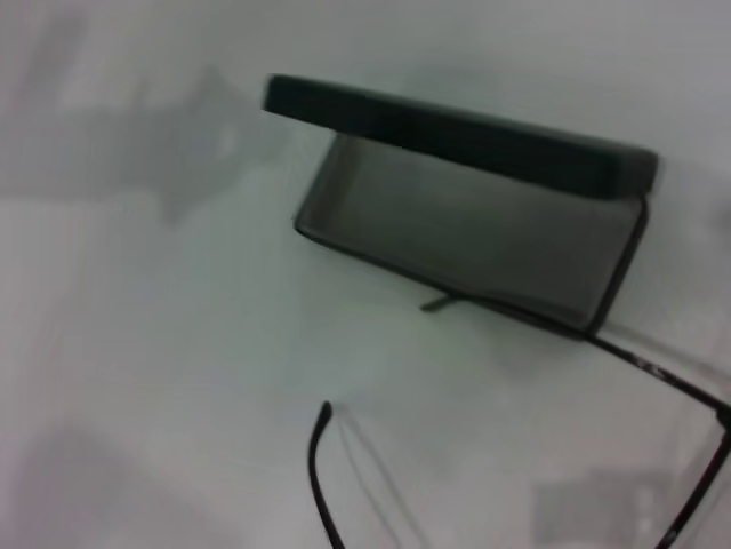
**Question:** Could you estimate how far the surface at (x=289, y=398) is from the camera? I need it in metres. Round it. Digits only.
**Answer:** 0.33

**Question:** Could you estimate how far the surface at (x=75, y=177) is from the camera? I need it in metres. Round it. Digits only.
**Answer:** 0.44

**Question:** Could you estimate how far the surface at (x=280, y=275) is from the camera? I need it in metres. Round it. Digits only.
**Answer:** 0.35

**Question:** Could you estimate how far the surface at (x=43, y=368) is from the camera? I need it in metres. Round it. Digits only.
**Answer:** 0.41

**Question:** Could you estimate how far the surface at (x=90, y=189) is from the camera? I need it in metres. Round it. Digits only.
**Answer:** 0.43

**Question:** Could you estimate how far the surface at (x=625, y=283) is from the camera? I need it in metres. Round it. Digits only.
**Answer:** 0.28

